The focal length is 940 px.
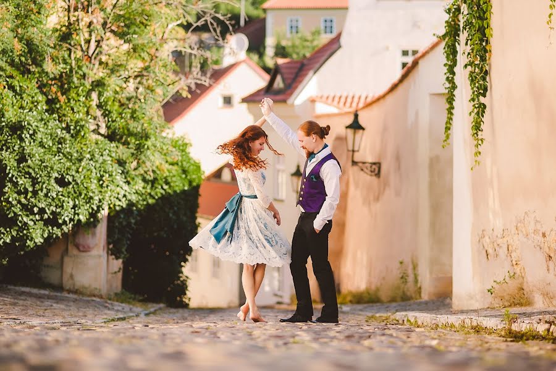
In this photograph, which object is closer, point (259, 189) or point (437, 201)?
point (259, 189)

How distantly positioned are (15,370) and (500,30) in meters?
7.44

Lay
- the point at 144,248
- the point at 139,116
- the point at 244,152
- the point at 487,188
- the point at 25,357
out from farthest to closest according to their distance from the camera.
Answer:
the point at 144,248
the point at 139,116
the point at 487,188
the point at 244,152
the point at 25,357

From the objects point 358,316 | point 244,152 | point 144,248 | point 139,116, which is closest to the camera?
point 244,152

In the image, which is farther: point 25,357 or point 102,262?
point 102,262

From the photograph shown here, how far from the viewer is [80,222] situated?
51.2ft

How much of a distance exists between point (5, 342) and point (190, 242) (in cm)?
352

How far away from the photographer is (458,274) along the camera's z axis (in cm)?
1184

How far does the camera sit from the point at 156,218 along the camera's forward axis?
1850cm

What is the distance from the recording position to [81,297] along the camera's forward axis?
1534cm

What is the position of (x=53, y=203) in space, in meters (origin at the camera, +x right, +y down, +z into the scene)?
(-3.43, 0.27, 14.41)

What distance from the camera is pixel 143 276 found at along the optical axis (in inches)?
768

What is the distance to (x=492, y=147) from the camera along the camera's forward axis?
1043cm

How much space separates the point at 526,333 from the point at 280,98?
22061mm

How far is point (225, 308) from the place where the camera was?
21828mm

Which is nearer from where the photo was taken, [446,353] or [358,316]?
[446,353]

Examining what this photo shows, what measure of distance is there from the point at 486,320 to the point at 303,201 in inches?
72.5

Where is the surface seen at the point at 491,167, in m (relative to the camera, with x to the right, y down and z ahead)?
(2.37, -0.20, 10.48)

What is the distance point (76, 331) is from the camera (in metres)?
6.80

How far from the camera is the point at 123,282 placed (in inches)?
757

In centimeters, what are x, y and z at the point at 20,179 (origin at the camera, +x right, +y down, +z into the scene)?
(-379, -9, 1391)

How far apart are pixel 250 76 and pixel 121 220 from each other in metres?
23.0

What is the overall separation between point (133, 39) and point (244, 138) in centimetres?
783
